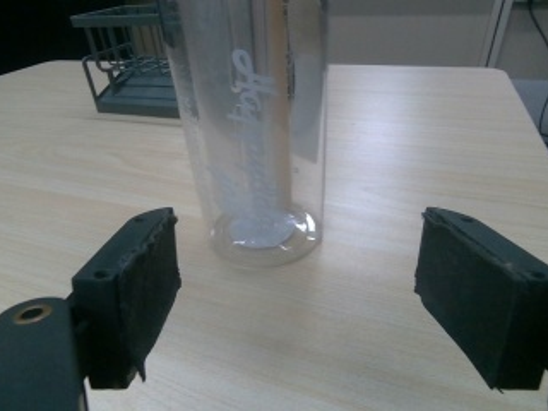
I'd like to know which is nearer the camera: the spot at pixel column 47, row 119 or the spot at pixel column 403, row 285. Answer in JSON.
=> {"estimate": "spot at pixel column 403, row 285"}
am i right that the bottle at column 261, row 129 is further from camera than the spot at pixel column 178, row 178
Answer in JSON.
=> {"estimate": false}
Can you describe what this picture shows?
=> A tall clear container with white lettering stands on a light wood-look table between two dark gripper fingers, with a dark wire basket behind it.
Guess how far the spot at pixel column 45, row 172 is from the lens. Answer in inches. Answer in JSON.
=> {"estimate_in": 12.8}
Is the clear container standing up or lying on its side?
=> It is standing upright on the table.
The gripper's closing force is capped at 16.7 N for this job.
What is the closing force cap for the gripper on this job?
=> The closing force is capped at 16.7 N.
Find the depth of the spot at pixel column 141, row 204. Answer in inches. Answer in JSON.
=> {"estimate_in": 10.9}
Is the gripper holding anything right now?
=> No, nothing
